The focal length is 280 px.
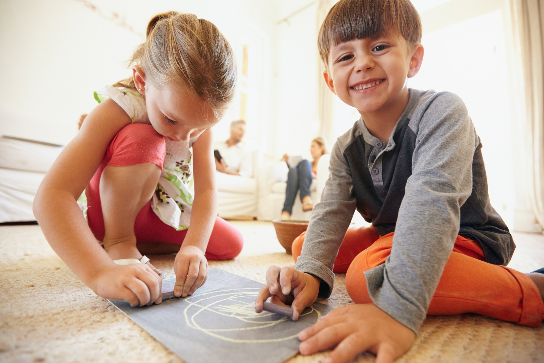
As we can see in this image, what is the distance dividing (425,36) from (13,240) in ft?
11.4

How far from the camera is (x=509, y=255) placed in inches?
21.7

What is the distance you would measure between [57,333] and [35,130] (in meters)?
1.96

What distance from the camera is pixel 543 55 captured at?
2020mm

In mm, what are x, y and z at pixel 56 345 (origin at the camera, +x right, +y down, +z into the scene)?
(-254, 193, 332)

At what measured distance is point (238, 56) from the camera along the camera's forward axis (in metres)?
3.57

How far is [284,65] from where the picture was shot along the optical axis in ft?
13.2

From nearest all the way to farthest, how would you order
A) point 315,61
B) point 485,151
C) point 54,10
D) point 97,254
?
point 97,254 < point 54,10 < point 485,151 < point 315,61

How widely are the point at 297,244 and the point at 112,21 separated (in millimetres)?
2675

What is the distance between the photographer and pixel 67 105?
85.4 inches

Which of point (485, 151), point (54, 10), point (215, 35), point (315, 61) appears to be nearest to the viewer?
point (215, 35)

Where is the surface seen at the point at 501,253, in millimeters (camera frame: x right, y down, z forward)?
(430, 135, 526)

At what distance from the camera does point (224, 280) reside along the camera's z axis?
0.62 m

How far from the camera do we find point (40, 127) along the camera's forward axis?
71.7 inches

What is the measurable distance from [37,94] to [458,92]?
11.5 ft

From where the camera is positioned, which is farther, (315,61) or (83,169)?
(315,61)

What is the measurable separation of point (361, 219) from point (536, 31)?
1907mm

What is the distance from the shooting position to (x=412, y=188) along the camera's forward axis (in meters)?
0.41

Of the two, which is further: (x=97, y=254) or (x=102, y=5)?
(x=102, y=5)

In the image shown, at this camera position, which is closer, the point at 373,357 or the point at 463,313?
the point at 373,357

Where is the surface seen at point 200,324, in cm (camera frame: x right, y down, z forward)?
(-10, 20, 39)

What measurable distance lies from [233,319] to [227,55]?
49cm

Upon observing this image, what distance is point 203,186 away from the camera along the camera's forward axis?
720 mm
